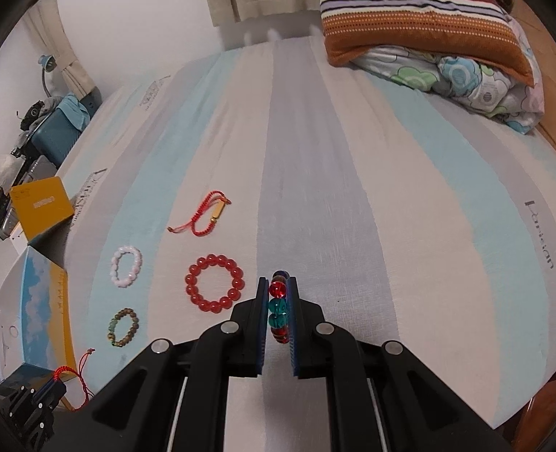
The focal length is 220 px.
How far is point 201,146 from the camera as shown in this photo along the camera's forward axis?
16.65 inches

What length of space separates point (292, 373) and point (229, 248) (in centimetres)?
16.6

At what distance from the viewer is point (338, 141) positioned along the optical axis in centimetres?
36.6

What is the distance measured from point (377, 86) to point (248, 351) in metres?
0.67

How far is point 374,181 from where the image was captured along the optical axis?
30.2 cm

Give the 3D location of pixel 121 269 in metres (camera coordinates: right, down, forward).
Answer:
(-0.246, 0.068, 0.284)

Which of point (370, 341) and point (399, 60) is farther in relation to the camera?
point (399, 60)

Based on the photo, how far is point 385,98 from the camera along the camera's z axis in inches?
17.78

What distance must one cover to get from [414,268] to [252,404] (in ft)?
0.77

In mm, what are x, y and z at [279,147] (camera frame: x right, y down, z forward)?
(3, -138, 377)

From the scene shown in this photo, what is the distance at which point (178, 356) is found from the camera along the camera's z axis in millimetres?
61

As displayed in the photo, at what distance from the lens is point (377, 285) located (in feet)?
0.73

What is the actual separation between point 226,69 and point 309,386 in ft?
3.02

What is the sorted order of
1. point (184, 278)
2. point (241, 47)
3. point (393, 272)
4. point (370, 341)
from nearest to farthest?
point (370, 341), point (393, 272), point (184, 278), point (241, 47)

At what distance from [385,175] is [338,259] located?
6.30 inches

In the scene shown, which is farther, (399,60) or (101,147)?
(101,147)

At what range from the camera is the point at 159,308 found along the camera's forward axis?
245 mm

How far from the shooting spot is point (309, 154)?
0.35 meters

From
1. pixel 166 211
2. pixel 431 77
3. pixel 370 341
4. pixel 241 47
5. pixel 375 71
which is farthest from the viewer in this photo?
pixel 241 47

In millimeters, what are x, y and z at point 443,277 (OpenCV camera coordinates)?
(199, 61, 209)

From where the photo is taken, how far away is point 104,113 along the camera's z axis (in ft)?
2.39

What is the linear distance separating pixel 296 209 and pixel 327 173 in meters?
0.08
